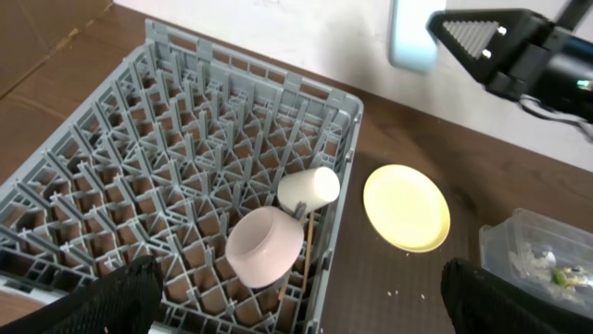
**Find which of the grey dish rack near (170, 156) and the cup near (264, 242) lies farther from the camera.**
grey dish rack

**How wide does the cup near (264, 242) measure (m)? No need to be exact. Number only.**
0.11

